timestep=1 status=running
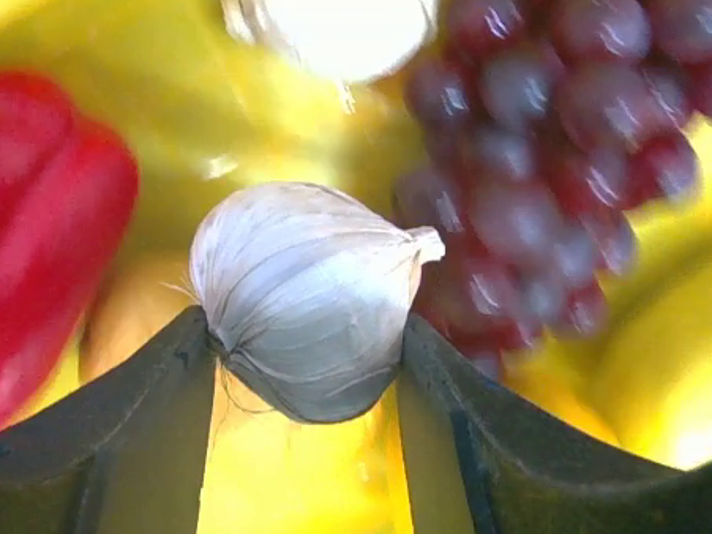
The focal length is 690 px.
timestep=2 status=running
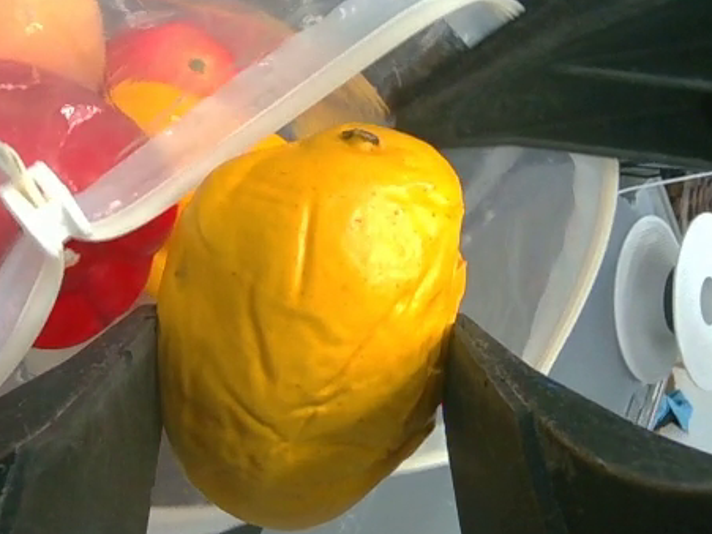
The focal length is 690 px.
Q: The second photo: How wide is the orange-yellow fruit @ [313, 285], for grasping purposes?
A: 2.2 inches
